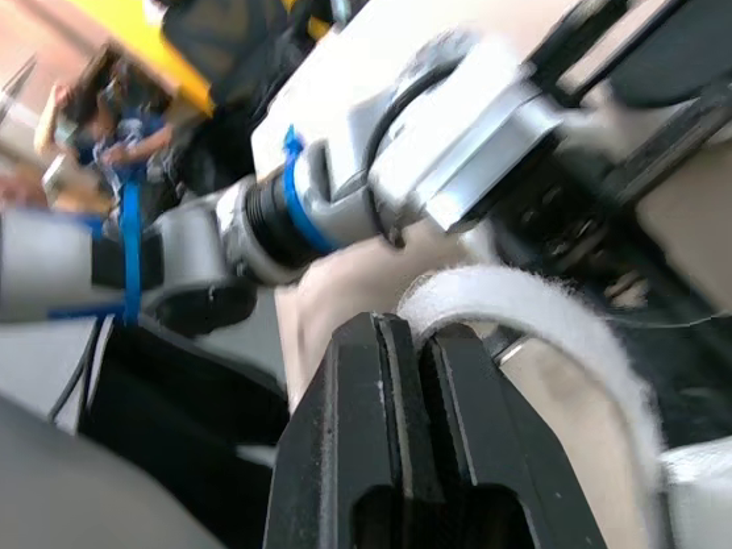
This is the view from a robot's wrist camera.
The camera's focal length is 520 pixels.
Query: Estimate the distance between the camera and the spot at (597, 171). A rough figure will do.
Result: 154 mm
Query: the depth at the spot at (618, 198)? A rough figure will do.
Result: 150 mm
Query: Which is at less depth: the spot at (585, 32) or the spot at (199, 267)?
Result: the spot at (585, 32)
Query: camera to the spot at (460, 336) distance pls
A rough figure will do.
Result: 79 mm
Query: Say the depth of the spot at (548, 285). A rough figure will do.
Result: 90 mm
